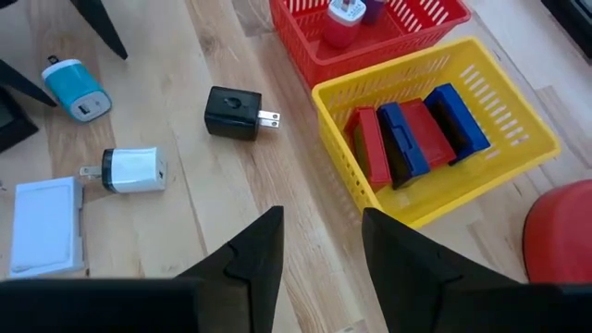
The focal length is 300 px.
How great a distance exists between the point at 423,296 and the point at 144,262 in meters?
0.20

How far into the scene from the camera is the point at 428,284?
0.06 meters

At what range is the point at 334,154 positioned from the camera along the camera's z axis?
0.23 meters

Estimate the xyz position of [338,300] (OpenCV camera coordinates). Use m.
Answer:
(0.030, 0.093, 0.212)

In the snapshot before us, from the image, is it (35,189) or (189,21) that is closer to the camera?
(35,189)

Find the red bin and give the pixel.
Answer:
[318,51]

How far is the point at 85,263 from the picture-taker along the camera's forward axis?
20.0 cm

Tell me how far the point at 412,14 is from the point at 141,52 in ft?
0.85

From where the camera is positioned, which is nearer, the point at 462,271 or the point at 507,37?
the point at 462,271

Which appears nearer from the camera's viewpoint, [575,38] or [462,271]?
[462,271]

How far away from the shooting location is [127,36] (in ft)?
0.88

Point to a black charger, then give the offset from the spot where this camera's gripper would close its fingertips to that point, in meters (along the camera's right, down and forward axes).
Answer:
(231,113), offset (-0.057, -0.058, 0.109)

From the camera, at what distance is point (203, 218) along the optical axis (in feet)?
0.72

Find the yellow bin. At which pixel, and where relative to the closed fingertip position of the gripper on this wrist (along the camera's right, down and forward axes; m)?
(518,110), offset (0.159, -0.063, 0.118)

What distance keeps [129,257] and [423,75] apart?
0.875 ft

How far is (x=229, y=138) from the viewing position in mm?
240

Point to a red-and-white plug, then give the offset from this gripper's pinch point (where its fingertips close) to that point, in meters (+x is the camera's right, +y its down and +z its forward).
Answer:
[341, 21], offset (0.030, -0.148, 0.155)

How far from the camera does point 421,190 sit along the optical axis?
0.25 meters

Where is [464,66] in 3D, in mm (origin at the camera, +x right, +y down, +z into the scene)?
(143, -87, 253)

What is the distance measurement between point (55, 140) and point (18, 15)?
132 millimetres

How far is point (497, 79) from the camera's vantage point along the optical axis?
235 mm

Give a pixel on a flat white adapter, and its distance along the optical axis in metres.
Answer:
[45,227], 0.190 metres
